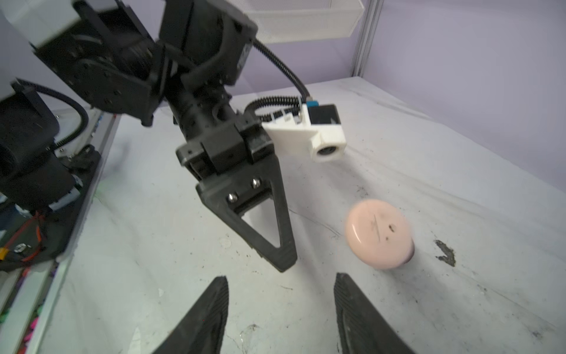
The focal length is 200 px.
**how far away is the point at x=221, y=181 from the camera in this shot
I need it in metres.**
0.154 metres

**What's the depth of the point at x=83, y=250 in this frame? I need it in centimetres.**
24.4 centimetres

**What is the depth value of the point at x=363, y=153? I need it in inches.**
15.3 inches

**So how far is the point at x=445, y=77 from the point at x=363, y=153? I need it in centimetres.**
30.1 centimetres

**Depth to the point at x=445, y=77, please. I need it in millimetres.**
470 millimetres

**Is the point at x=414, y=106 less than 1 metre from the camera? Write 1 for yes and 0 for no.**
1

